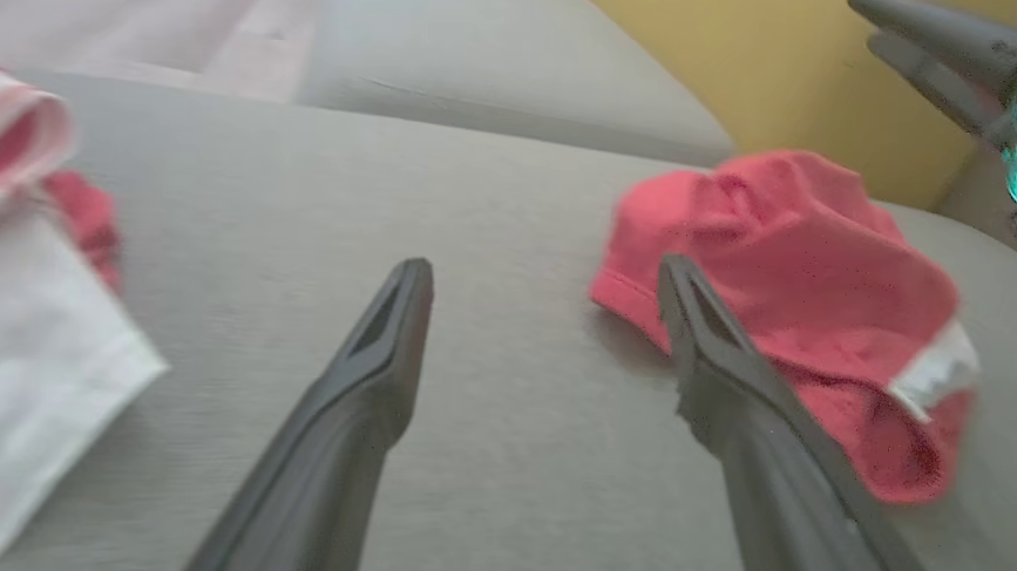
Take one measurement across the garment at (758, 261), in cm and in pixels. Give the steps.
Real span ≈ 20.9 cm
Endpoints: (644, 183), (968, 405)
Apparent span = √((968 − 644)² + (405 − 183)²) = 393 px
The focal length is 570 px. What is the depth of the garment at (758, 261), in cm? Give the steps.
Depth = focal length × real span ÷ apparent span = 570 × 20.9 ÷ 393 = 30.3 cm
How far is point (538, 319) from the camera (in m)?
0.286
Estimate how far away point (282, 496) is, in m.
0.062
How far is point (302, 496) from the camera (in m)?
0.063
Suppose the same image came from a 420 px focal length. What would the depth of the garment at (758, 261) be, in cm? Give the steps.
Depth = focal length × real span ÷ apparent span = 420 × 20.9 ÷ 393 = 22.3 cm
